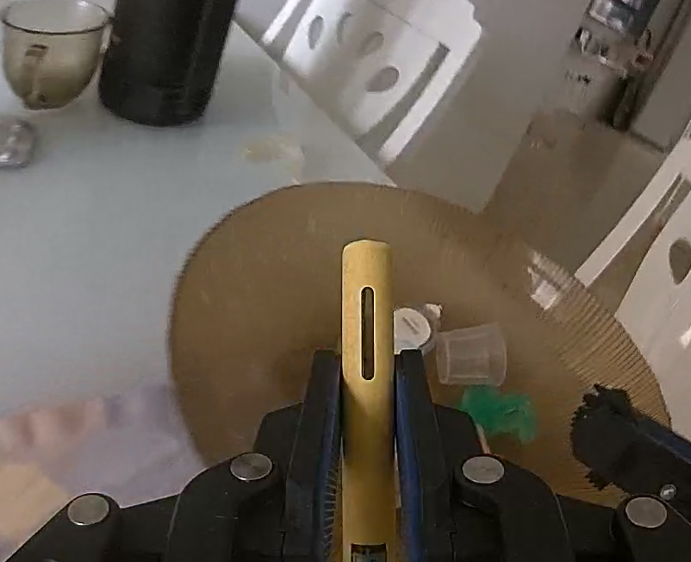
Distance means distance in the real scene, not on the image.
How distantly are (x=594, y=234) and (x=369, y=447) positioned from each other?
288.8 cm

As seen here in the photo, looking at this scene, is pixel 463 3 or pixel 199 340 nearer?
pixel 199 340

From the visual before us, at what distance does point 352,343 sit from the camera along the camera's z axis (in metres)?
0.11

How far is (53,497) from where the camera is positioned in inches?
7.66

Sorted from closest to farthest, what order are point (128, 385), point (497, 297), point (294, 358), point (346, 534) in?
point (346, 534) < point (128, 385) < point (294, 358) < point (497, 297)

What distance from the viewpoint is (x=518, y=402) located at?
0.997 feet

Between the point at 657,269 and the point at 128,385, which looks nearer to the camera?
the point at 128,385

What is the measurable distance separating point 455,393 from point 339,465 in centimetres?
22.5

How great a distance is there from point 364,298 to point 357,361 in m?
0.01

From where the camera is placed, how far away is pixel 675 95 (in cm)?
413.2

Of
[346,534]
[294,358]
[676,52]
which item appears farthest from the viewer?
[676,52]

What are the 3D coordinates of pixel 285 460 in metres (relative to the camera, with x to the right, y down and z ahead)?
(-0.010, 0.031, 0.086)

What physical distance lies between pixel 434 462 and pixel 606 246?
0.64 m

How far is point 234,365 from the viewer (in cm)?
26.2

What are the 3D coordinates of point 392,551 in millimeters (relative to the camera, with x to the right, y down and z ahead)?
(10, 58, 103)

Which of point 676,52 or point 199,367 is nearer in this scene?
point 199,367

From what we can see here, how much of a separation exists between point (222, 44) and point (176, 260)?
19.7cm

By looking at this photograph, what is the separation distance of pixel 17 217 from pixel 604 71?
4.69m

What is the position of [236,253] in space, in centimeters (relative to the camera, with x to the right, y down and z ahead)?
(-5.5, -1.3, 26.4)

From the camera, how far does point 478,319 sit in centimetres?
34.9

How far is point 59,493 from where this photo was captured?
198mm

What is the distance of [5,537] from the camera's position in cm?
17.1

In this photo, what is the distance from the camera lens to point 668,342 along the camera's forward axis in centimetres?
57.8
